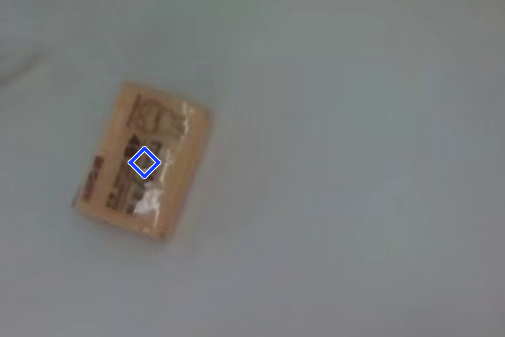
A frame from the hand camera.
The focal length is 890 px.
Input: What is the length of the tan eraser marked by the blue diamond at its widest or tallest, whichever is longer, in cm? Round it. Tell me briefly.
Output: 3 cm.
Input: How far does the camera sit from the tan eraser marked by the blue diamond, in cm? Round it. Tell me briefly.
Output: Approximately 20 cm.
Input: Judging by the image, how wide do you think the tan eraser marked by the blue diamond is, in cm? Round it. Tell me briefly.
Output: roughly 2 cm
